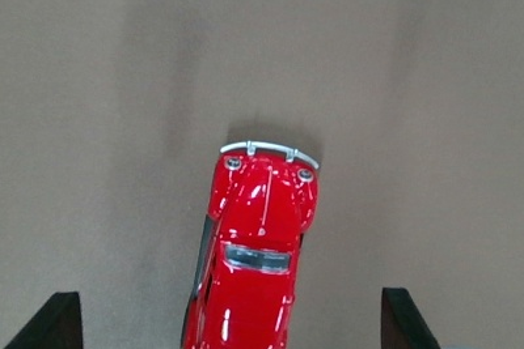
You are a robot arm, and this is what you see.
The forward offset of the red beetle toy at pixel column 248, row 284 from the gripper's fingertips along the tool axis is 1.2 in.
